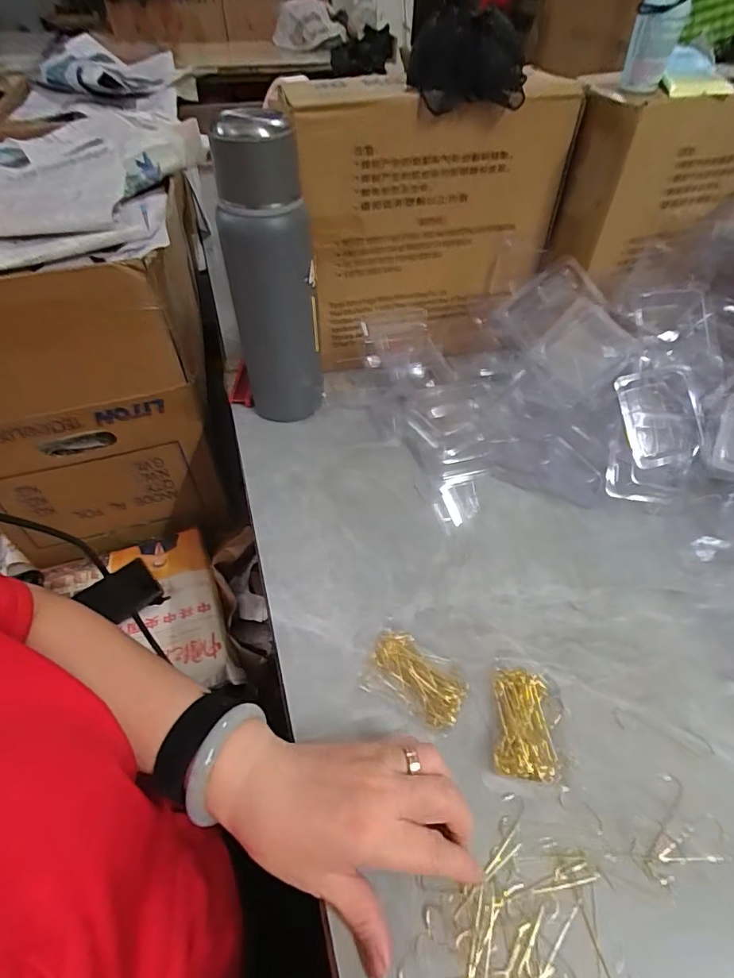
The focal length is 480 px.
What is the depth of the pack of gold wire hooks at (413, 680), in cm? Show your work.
Opposite edges: (379, 636), (457, 717)
Physical size ~ 8.3 cm
Size in the image = sqrt((457 - 379)**2 + (717 - 636)**2) = 112 px
Distance from the camera = focal length * physical size / size in the image = 480 * 8.3 / 112 = 35.6 cm
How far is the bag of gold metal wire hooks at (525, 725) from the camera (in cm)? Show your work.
Opposite edges: (523, 669), (523, 780)
Physical size ~ 7.7 cm
Size in the image = 780 - 669 = 111 px
Distance from the camera = focal length * physical size / size in the image = 480 * 7.7 / 111 = 33.3 cm
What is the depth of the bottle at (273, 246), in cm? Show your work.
Opposite edges: (246, 108), (290, 423)
Physical size ~ 30.9 cm
Size in the image = sqrt((290 - 246)**2 + (423 - 108)**2) = 318 px
Distance from the camera = focal length * physical size / size in the image = 480 * 30.9 / 318 = 46.6 cm
